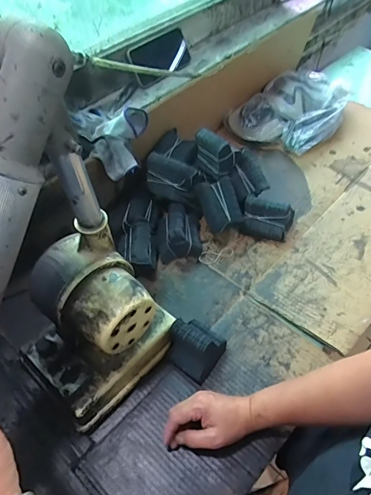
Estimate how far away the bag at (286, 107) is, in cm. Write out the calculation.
Edge pixels: (226, 118), (343, 118)
True size ≈ 28.6 cm
Size in pixels = 343 - 226 = 117 px
Focal length ≈ 370 px
Depth = focal length · true size / size in pixels = 370 · 28.6 / 117 = 90.4 cm
